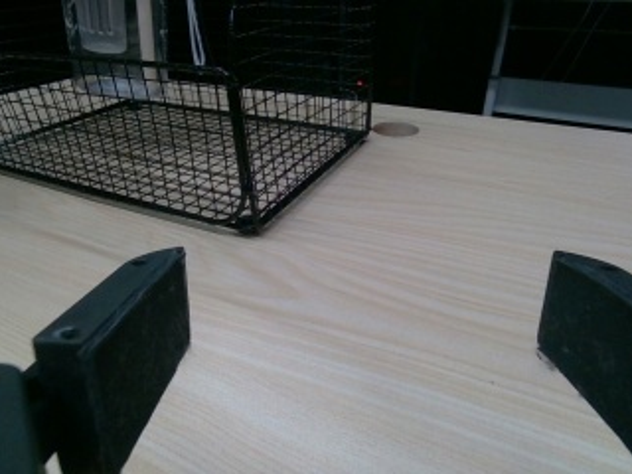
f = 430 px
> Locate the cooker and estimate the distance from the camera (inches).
I can't find the cooker in this picture.
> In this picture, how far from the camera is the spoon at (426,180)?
I'd need a view that shows the spoon, and this one doesn't.
> distance from camera to the basket at (149,149)?
Looks like 16.4 inches.
